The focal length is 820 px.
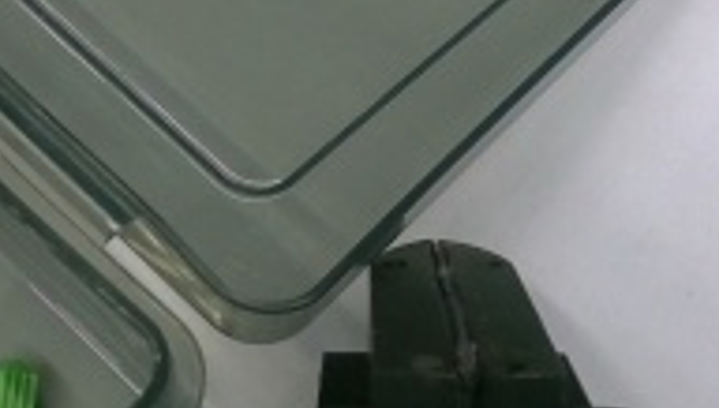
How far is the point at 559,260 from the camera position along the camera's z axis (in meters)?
0.119

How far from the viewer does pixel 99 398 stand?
0.103m

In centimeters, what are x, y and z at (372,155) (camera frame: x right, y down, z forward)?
(0.2, -0.6, 10.8)

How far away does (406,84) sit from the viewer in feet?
0.373

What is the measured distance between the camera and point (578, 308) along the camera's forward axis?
117 millimetres

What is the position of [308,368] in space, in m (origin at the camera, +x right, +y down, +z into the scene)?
(-0.007, 0.022, 0.108)

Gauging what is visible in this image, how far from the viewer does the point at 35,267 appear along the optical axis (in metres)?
0.108

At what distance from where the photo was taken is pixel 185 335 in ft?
0.344

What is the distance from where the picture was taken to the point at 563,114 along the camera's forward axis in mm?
129

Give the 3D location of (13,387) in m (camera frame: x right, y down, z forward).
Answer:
(-0.042, 0.022, 0.098)

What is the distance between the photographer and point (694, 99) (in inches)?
5.20

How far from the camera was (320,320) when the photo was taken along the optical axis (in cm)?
10.1
